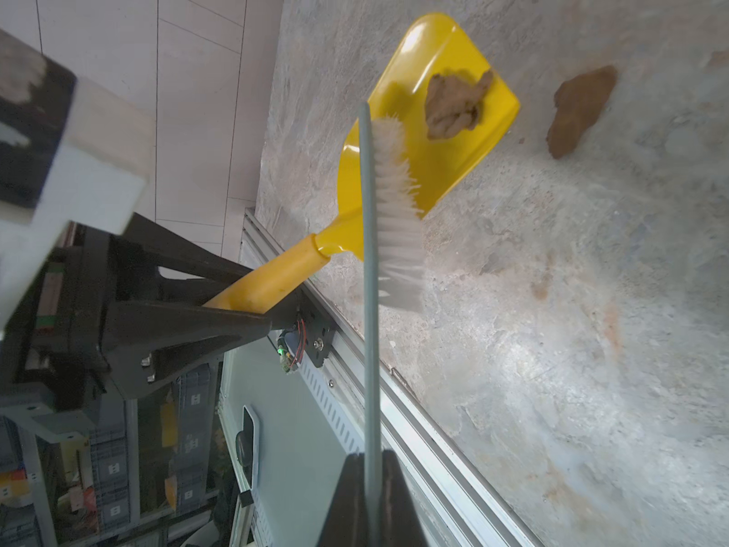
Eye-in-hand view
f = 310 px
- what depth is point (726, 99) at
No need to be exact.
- 0.14m.
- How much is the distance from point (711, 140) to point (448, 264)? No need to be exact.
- 0.15m.
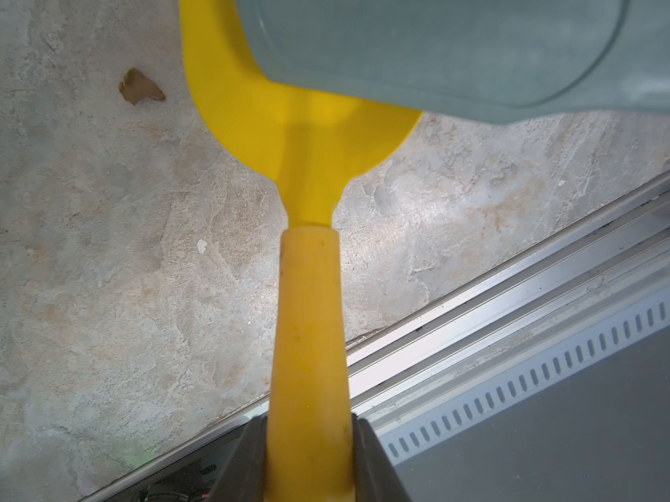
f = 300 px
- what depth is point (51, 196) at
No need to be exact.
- 0.18m.
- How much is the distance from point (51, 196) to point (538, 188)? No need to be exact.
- 0.34m.
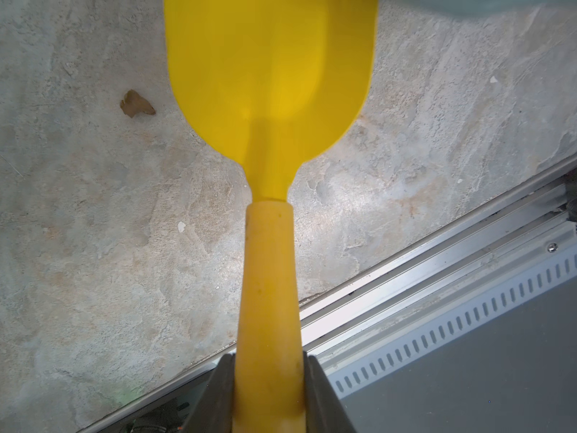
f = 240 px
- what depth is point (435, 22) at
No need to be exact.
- 0.21m.
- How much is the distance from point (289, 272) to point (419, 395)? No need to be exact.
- 0.34m.
